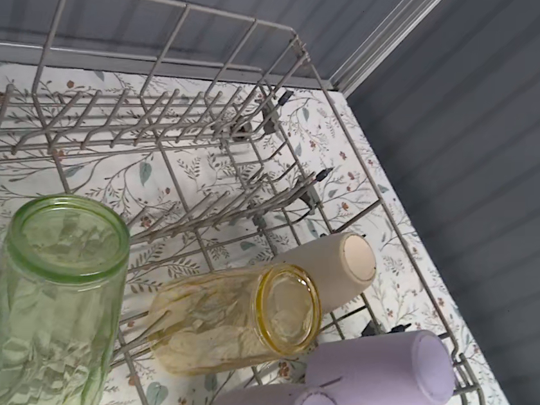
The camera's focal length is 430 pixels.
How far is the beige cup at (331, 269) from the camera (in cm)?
39.9
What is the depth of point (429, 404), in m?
0.367
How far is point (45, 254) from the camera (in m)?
0.220
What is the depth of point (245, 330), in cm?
29.3
